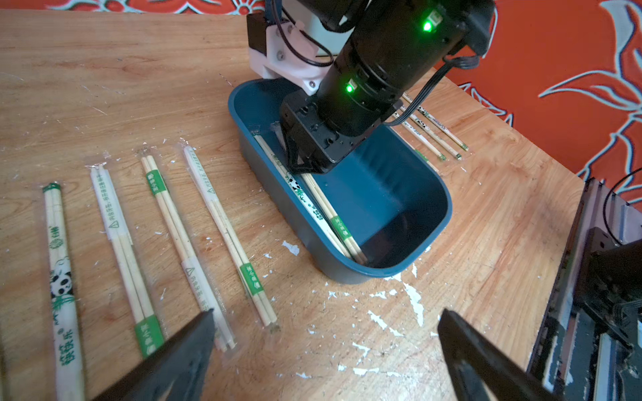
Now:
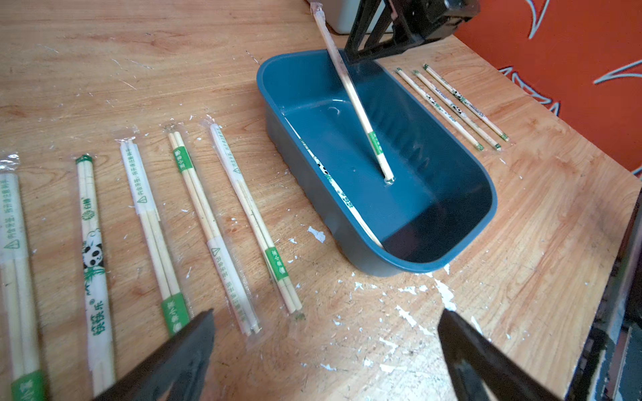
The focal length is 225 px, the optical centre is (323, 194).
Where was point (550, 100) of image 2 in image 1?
[504, 112]
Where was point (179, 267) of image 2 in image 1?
[153, 289]
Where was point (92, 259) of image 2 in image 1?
[61, 287]
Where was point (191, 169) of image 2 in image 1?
[164, 192]
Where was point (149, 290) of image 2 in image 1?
[122, 314]
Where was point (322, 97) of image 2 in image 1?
hidden
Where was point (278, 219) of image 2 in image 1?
[253, 235]
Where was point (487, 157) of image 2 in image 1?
[449, 166]
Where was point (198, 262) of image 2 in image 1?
[172, 283]
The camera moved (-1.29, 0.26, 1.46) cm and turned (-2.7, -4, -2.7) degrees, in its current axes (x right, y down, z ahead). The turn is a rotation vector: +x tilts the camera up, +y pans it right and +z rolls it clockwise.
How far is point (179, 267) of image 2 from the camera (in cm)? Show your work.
Same point in image 1: (153, 289)
Lens distortion: small
Corrected for the turn = (153, 289) rotated by (2.7, 4, 2.7) degrees = (175, 265)
Parallax in x = 175 - 179 = -4 px, too small to triangulate
Estimated depth ≈ 17.6 cm
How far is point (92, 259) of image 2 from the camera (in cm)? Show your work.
Same point in image 1: (61, 287)
Lens distortion: small
Corrected for the turn = (61, 287) rotated by (2.7, 4, 2.7) degrees = (96, 258)
Parallax in x = 96 - 92 = 4 px, too small to triangulate
Estimated depth ≈ 16.1 cm
